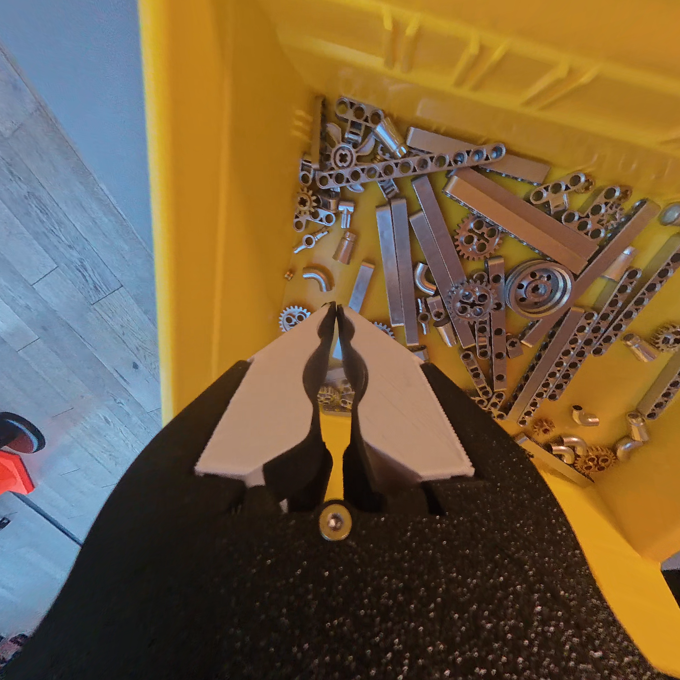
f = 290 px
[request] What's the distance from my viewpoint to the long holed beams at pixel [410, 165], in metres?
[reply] 0.139m.
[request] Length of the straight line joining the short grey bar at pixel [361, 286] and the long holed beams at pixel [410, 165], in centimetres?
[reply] approx 6.6cm
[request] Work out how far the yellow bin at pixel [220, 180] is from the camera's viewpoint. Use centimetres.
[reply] Maybe 9.4cm.
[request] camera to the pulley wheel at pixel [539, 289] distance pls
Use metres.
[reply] Depth: 0.156m.
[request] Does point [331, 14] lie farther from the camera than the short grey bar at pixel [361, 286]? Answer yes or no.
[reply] No.
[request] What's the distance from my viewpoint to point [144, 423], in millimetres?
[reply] I'd say 1287mm.
